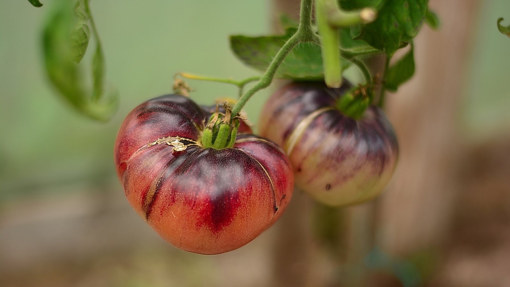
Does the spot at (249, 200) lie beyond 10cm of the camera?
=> Yes
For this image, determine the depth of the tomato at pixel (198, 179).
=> 22.7cm
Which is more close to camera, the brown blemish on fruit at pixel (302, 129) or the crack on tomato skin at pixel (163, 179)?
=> The crack on tomato skin
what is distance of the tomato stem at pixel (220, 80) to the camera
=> 29.2cm
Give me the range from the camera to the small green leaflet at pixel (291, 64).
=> 29.9cm
